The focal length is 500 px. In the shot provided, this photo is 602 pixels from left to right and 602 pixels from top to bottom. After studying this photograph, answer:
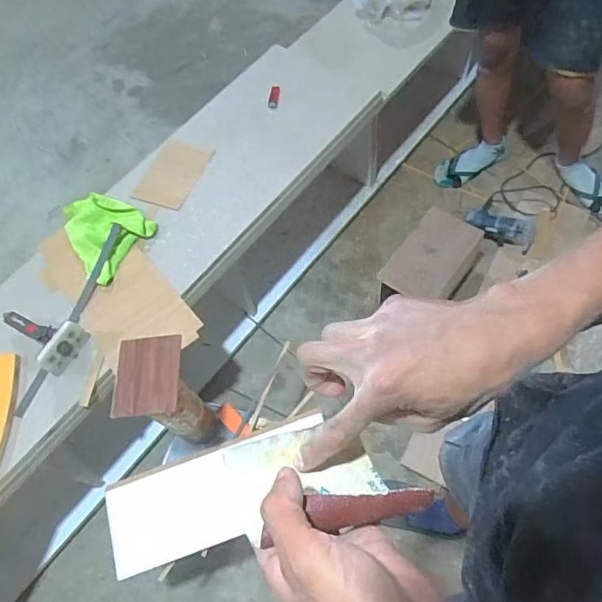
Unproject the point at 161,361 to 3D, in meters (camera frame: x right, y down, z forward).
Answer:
(-0.235, 0.102, 0.843)

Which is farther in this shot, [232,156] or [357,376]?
[232,156]

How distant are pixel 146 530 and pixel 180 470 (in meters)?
0.126

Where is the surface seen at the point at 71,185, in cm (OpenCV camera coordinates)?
(-93.7, -46.9, 203.7)

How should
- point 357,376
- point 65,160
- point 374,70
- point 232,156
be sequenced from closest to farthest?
point 357,376, point 232,156, point 374,70, point 65,160

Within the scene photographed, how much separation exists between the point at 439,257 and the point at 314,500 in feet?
3.911

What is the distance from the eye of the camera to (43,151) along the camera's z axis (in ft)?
6.754

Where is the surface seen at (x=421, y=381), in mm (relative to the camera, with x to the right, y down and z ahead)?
(72, 48, 301)

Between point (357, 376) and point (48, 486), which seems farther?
point (48, 486)

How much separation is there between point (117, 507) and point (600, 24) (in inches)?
58.97

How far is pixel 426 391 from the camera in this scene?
300 millimetres

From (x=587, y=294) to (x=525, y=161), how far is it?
156.7cm

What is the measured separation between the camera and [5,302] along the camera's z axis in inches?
47.88

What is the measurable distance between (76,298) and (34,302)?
11.2cm

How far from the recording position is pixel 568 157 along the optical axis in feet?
5.493

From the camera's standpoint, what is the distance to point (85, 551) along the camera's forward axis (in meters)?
1.296

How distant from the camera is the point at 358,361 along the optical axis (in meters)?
0.321

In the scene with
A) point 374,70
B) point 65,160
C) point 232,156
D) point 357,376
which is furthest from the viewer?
point 65,160

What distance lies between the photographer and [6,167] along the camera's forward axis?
2.008m

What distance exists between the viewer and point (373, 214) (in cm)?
170.7

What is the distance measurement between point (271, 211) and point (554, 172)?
3.310ft

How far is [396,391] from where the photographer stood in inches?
11.85

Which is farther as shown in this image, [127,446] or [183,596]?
[127,446]
